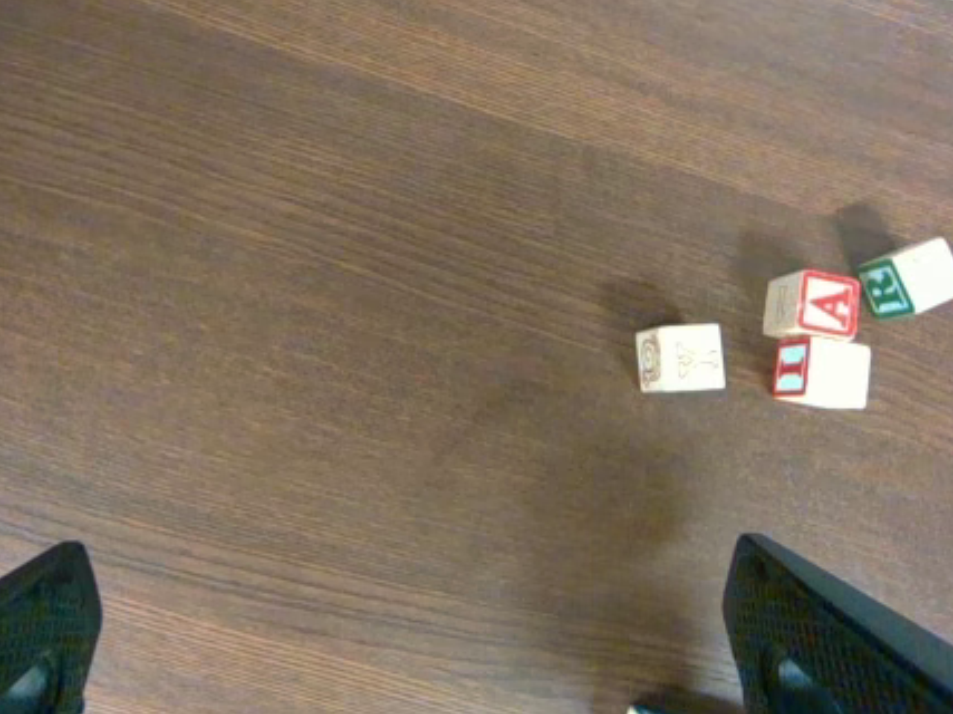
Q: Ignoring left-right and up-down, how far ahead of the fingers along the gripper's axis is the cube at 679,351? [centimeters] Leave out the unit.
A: 23.0
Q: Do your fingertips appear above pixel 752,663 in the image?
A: yes
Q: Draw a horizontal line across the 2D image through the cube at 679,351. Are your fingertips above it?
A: no
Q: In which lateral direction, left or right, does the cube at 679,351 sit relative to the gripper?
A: right
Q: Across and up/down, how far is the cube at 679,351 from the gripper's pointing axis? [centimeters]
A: 12.4 right, 9.0 down
